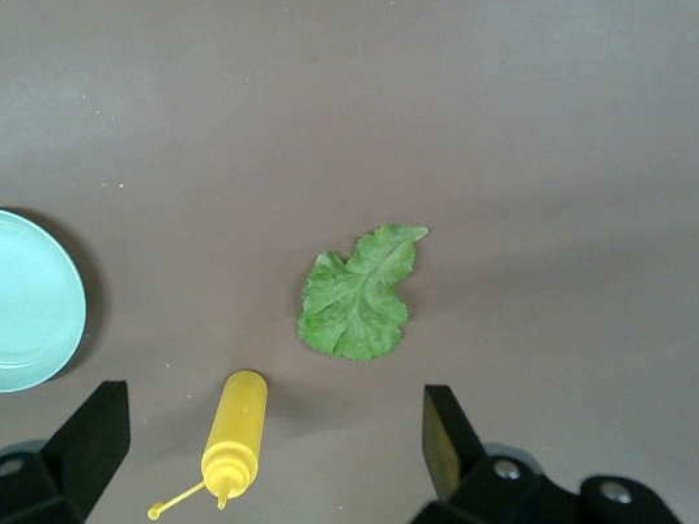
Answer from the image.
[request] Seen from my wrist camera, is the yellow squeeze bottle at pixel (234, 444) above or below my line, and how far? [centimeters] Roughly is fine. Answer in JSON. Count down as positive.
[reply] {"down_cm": 16}
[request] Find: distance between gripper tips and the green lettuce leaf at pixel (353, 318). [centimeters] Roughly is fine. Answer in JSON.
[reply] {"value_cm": 38}
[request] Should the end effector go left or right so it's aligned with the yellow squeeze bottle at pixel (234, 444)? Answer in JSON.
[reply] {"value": "left"}
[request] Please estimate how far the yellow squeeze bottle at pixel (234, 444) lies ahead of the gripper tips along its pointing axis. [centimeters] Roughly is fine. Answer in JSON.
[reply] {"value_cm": 24}
